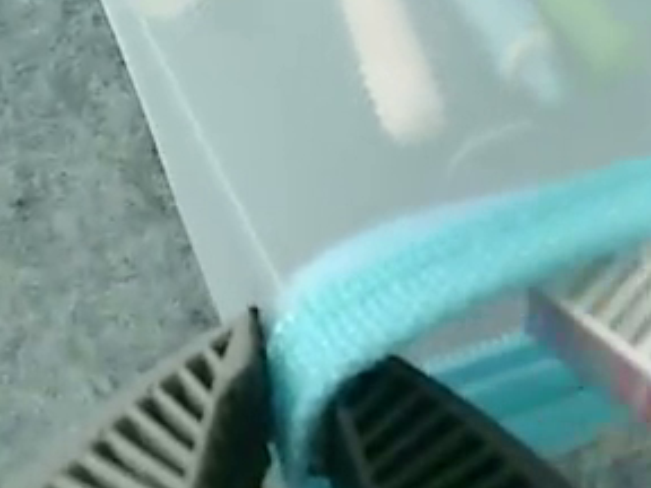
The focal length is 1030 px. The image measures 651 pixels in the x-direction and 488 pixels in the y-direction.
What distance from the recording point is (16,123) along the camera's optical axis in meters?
0.227

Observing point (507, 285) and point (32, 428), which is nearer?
point (507, 285)

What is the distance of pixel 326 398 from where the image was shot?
0.379ft

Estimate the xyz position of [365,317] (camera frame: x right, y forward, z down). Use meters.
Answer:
(0.005, 0.116, 0.008)

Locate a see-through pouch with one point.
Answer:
(507, 48)

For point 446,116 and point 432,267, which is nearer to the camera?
point 432,267

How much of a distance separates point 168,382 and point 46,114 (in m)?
0.127

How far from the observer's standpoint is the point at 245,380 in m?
0.117

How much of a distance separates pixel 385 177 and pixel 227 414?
79 mm

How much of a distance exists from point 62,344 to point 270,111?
6.2 cm

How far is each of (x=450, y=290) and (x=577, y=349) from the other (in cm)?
1.7

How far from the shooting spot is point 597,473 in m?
0.174

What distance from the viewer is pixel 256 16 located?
8.11 inches

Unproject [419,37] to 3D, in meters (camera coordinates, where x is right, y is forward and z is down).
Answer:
(0.018, 0.198, -0.040)

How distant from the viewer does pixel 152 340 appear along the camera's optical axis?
0.670ft

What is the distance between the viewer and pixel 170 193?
8.42 inches

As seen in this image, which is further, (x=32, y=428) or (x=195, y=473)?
(x=32, y=428)

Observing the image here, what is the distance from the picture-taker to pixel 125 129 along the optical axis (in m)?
0.222
